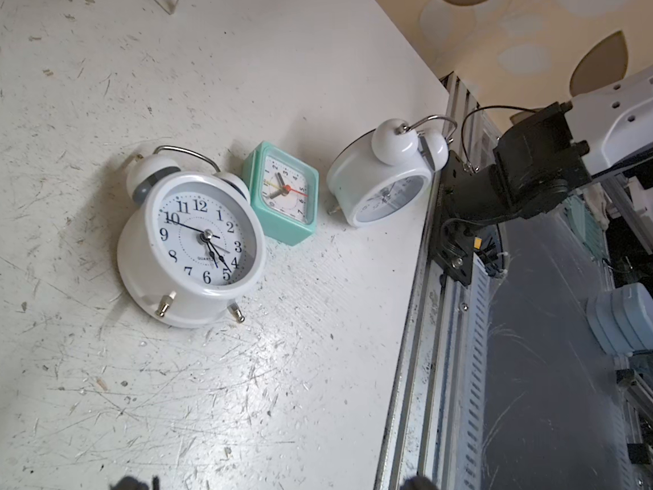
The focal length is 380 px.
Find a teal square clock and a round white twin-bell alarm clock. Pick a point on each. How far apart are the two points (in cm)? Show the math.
Teal square clock: pixel (283, 182), depth: about 30.8 cm
Round white twin-bell alarm clock: pixel (386, 165), depth: about 30.6 cm
Gap in the image plane: about 8.3 cm
Depth gap = 30.8 - 30.6 = 0.2 cm
Straight-line distance = sqrt(gap in the image plane^2 + depth gap^2) = sqrt(8.3^2 + 0.2^2) = 8.3 cm
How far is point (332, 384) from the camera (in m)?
0.30
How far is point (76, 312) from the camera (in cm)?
21.6
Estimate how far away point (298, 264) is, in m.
0.32
